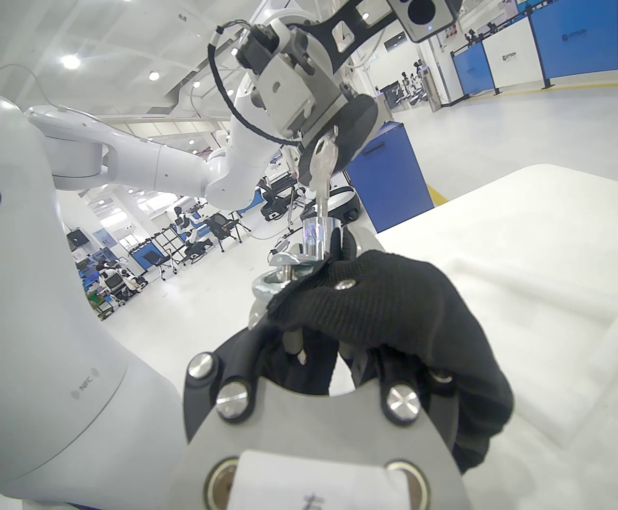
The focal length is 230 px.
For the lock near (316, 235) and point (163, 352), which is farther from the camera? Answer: It would be point (163, 352).
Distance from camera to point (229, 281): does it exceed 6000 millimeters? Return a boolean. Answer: false
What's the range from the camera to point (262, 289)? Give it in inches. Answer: 3.6 inches.
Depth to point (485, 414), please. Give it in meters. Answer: Somewhere near 0.064 meters.
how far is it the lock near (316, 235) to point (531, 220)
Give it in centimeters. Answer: Around 53.5 centimeters, point to point.
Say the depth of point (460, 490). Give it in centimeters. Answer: Point (460, 490) sits about 4.3 centimeters away.
